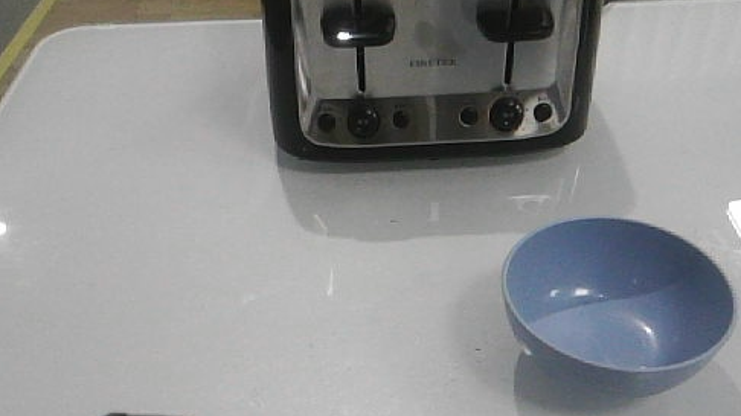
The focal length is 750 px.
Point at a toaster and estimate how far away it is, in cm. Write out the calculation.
Location: (395, 63)
Opposite edges: (267, 65), (593, 65)
Size in the image = 593 - 267 = 326 px
True size ≈ 25.9 cm
Depth = focal length * true size / size in the image = 750 * 25.9 / 326 = 59.6 cm
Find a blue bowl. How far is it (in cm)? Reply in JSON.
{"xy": [622, 310], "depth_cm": 50.0}
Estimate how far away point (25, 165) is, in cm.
66.5
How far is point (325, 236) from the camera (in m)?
0.581
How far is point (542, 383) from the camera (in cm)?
46.9
